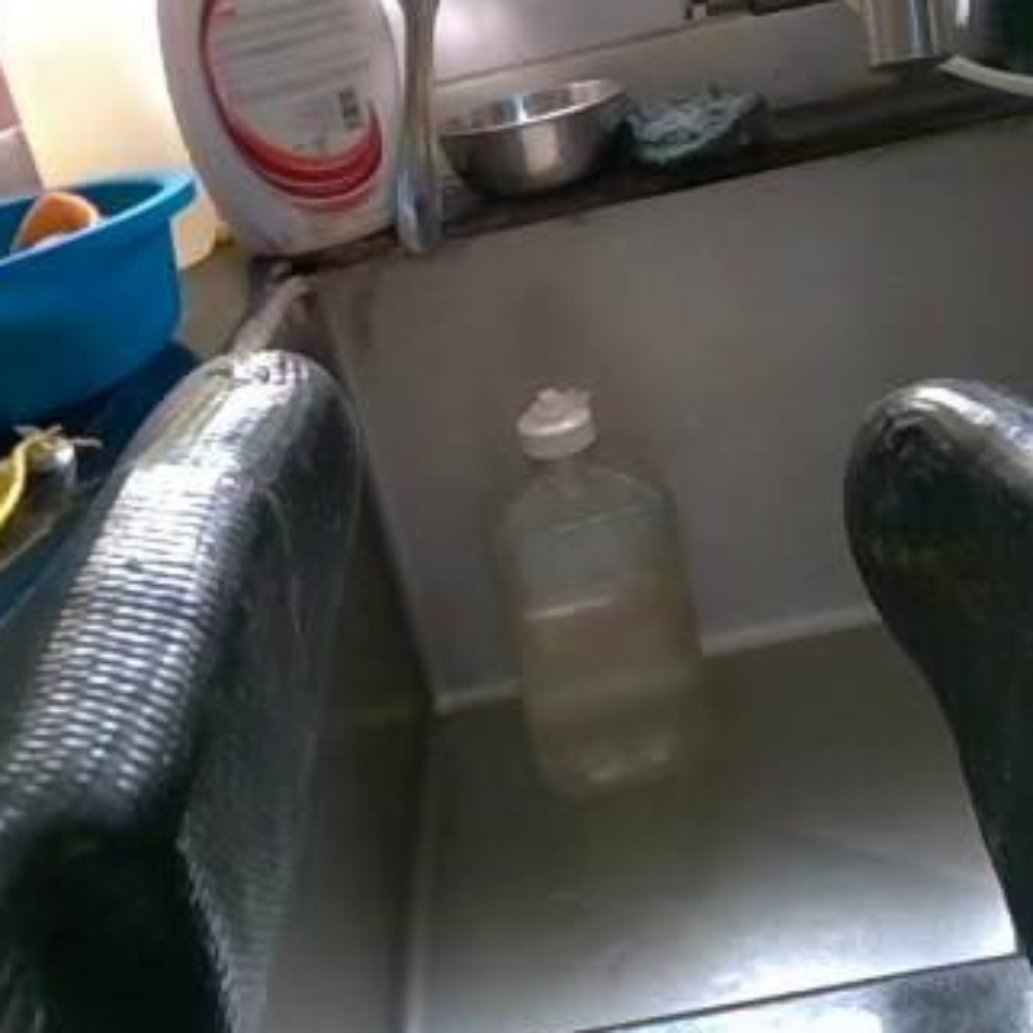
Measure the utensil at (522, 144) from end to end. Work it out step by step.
True size: about 7.4 cm
Edges: (452, 161), (624, 121)
Size in the image = sqrt((624 - 452)^2 + (161 - 121)^2) = 177 px
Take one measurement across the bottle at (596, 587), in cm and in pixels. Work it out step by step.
True size: about 7.5 cm
Edges: (507, 605), (680, 571)
Size in the image = sqrt((680 - 507)^2 + (605 - 571)^2) = 176 px
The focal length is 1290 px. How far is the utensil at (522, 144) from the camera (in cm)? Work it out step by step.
Distance from the camera = focal length * true size / size in the image = 1290 * 7.4 / 177 = 53.9 cm
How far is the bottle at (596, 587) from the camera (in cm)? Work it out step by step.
Distance from the camera = focal length * true size / size in the image = 1290 * 7.5 / 176 = 55.0 cm
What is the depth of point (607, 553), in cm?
51.3
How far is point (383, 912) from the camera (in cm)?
44.3
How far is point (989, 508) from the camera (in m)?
0.082
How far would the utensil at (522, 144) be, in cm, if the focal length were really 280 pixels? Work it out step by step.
Distance from the camera = focal length * true size / size in the image = 280 * 7.4 / 177 = 11.7 cm
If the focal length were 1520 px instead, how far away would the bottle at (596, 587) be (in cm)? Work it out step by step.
Distance from the camera = focal length * true size / size in the image = 1520 * 7.5 / 176 = 64.8 cm
